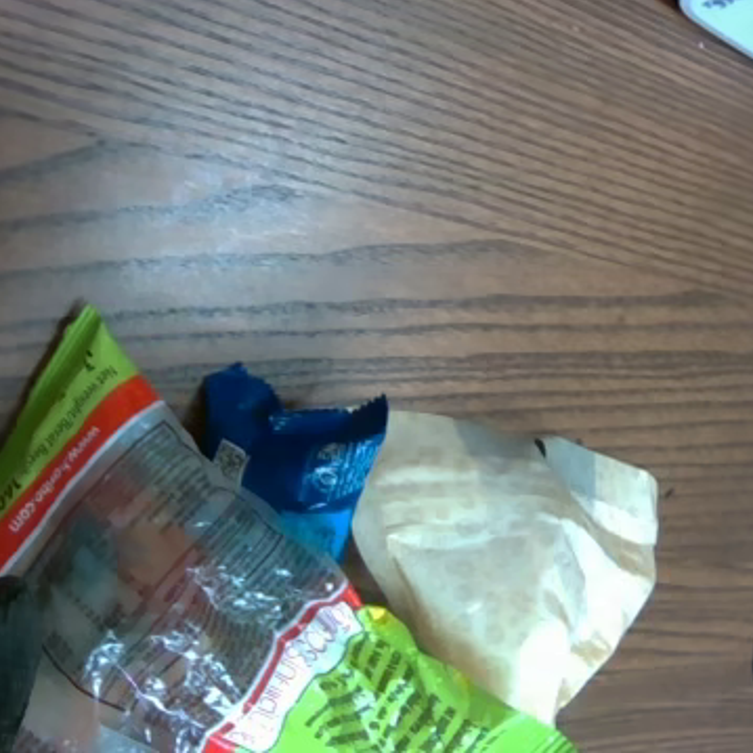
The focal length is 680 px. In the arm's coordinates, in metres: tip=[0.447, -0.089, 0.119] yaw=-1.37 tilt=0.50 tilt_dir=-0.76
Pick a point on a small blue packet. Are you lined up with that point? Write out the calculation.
Small blue packet: pixel (294, 452)
Going straight down, the gripper lands at: (230, 439)
Gap right in the picture ≈ 0.015 m
Gap up in the picture ≈ -0.002 m
Picture right, in the arm's axes = (cos(yaw), sin(yaw)) = (cos(-1.37), sin(-1.37)) = (0.199, -0.980)
Picture up, in the arm's axes = (-sin(yaw), cos(yaw)) = (0.980, 0.199)
Move = gap right × picture right + gap up × picture up = 0.015 × (0.199, -0.980) + (-0.002) × (0.980, 0.199) = (0.001, -0.015) m
New position = tip + move = (0.447, -0.089) + (0.001, -0.015) = (0.448, -0.104) m
Length of the move = √(0.001² + (-0.015)²) = 0.015 m
Lined up (within 0.02 m)? 0.015 < 0.02, so yes
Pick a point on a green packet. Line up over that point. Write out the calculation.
Green packet: pixel (221, 651)
Going straight down, the gripper lands at: (230, 439)
Gap right in the picture ≈ -0.010 m
Gap up in the picture ≈ -0.044 m
Picture right, in the arm's axes = (cos(yaw), sin(yaw)) = (cos(-1.37), sin(-1.37)) = (0.199, -0.980)
Picture up, in the arm's axes = (-sin(yaw), cos(yaw)) = (0.980, 0.199)
Move = gap right × picture right + gap up × picture up = -0.010 × (0.199, -0.980) + (-0.044) × (0.980, 0.199) = (-0.045, 0.001) m
New position = tip + move = (0.447, -0.089) + (-0.045, 0.001) = (0.402, -0.088) m
Length of the move = √((-0.045)² + 0.001²) = 0.045 m
Lined up already (within 0.02 m)? 0.045 ≥ 0.02, so no
